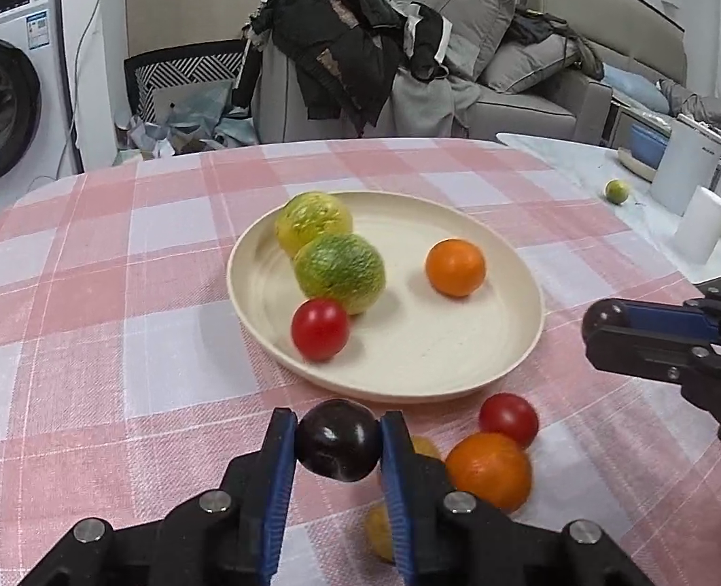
pixel column 141, row 77 camera range (m)	1.596
more distant: pixel column 337, row 22 or pixel column 559, row 519	pixel column 337, row 22
closest between pixel column 47, row 160 and pixel column 547, row 329	pixel column 547, row 329
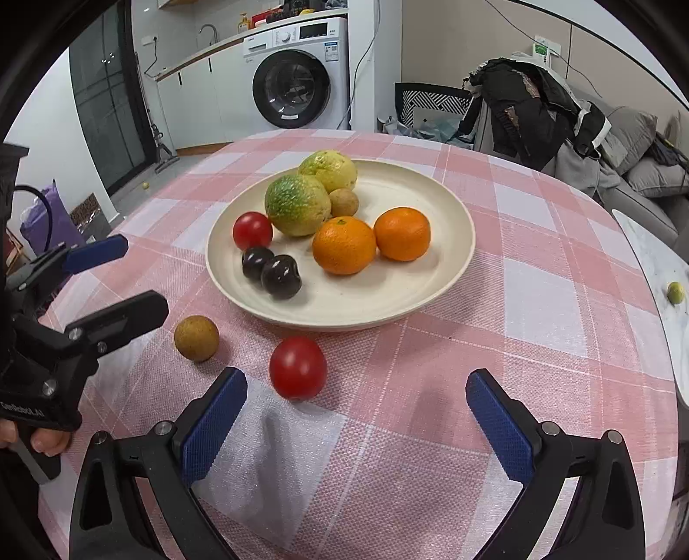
pixel column 352, row 123 camera range (m)	1.281
more distant: pixel column 458, row 479 or pixel column 407, row 113	pixel column 407, row 113
closest between pixel column 348, row 231 and pixel column 339, row 411	pixel column 339, row 411
